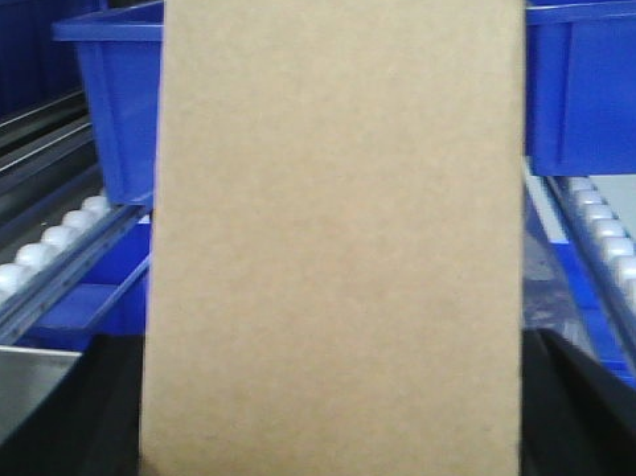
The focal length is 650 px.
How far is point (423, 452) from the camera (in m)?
0.085
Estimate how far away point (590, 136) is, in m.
0.650
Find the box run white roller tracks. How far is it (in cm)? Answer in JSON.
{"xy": [11, 279], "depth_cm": 49.7}
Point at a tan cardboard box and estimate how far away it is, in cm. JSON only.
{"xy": [333, 220], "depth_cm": 8.6}
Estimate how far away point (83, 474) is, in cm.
7.4
